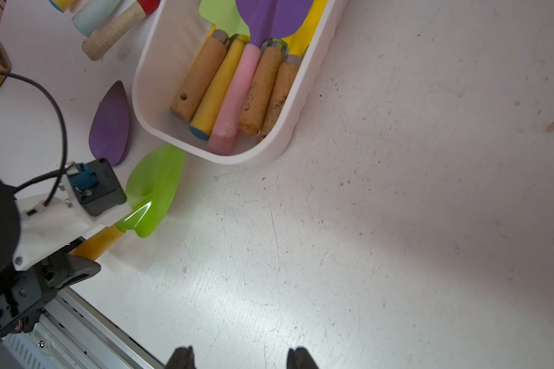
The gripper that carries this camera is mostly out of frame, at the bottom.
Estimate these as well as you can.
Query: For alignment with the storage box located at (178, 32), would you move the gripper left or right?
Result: left
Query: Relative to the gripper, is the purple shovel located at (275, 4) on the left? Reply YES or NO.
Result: NO
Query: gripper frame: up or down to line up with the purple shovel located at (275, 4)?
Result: up
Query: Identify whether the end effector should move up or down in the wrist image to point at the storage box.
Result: up
